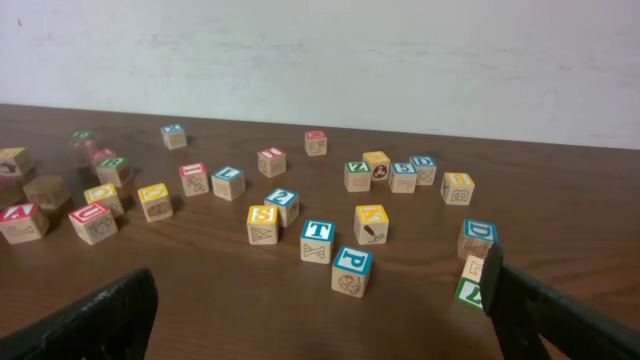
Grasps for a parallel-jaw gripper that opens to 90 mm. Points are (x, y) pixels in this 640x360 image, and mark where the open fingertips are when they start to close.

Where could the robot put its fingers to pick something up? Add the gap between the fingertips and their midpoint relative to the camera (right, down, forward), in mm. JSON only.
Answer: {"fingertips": [[311, 273], [390, 292]], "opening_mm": 74, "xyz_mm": [30, 95, 295]}

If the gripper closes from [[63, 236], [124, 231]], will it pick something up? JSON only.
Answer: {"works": true}

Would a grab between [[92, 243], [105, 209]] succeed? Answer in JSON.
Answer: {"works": false, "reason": "finger_hits_object"}

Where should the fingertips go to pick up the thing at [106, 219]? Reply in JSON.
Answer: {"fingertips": [[85, 244], [122, 198]]}

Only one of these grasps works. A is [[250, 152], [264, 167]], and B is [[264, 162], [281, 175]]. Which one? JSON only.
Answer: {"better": "B", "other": "finger_hits_object"}

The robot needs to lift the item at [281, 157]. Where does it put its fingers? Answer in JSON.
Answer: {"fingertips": [[253, 179], [295, 162]]}

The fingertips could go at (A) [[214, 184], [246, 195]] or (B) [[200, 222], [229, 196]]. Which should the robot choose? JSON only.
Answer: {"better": "A", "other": "finger_hits_object"}

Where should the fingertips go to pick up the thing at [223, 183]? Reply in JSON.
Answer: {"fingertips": [[216, 207], [256, 179]]}

